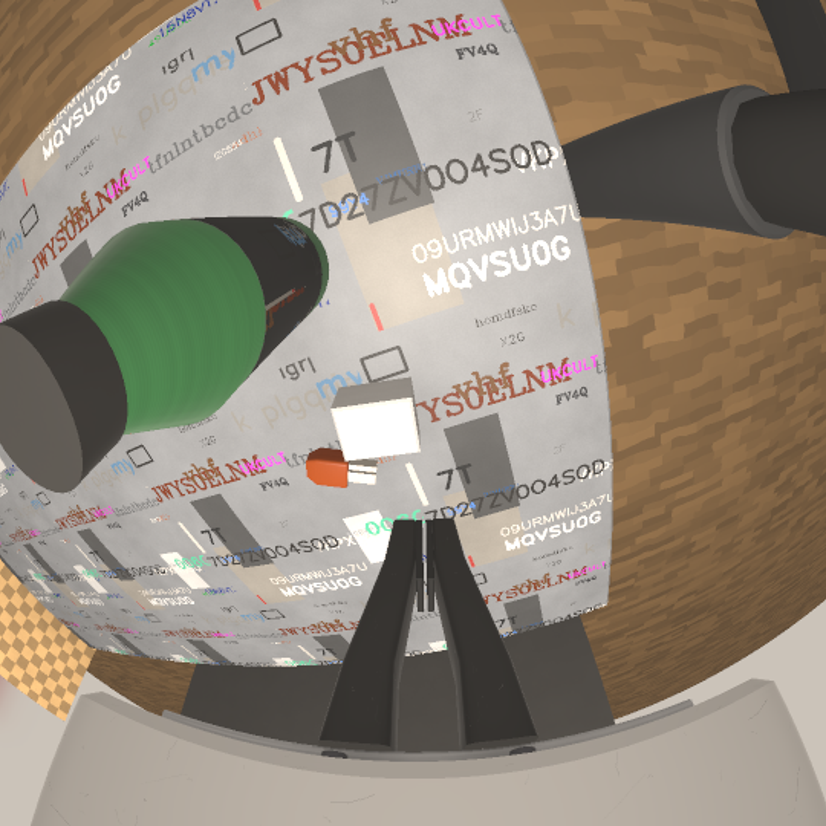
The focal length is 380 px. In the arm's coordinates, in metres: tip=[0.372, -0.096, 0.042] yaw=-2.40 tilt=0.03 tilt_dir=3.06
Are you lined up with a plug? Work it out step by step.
Plug: pixel (338, 470)
Where the gripper would land: (419, 451)
Offset right in the image ≈ -0.042 m
Offset up in the image ≈ -0.017 m
Image right, in the arm's axes = (cos(yaw), sin(yaw)) = (cos(-2.40), sin(-2.40)) = (-0.737, -0.675)
Image up, in the arm's axes = (-sin(yaw), cos(yaw)) = (0.675, -0.737)
Move = offset right × image right + offset up × image up = -0.042 × (-0.737, -0.675) + (-0.017) × (0.675, -0.737) = (0.019, 0.041) m
New position = tip + move = (0.372, -0.096) + (0.019, 0.041) = (0.391, -0.055) m
Distance to move = √(0.019² + 0.041²) = 0.045 m
Lined up (within 0.02 m)? 0.045 ≥ 0.02, so no
